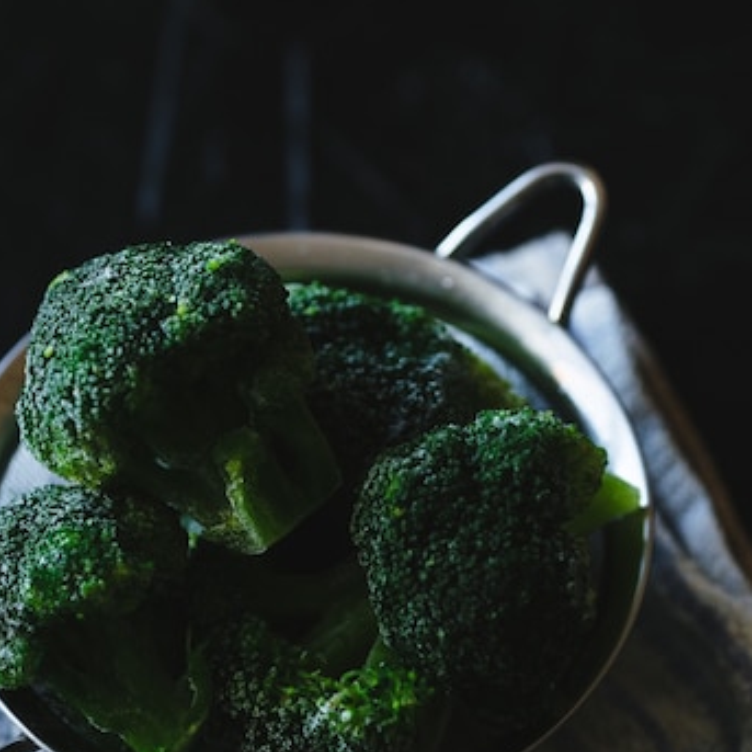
closer one (the green broccoli seen at <180, 389>, the colander's wire handle seen at <522, 196>) - the green broccoli
the point at <496, 161> or the perforated metal bowl farther away - the point at <496, 161>
depth at the point at <463, 51> - 79 centimetres
the point at <16, 25> distance from viewpoint - 80 centimetres
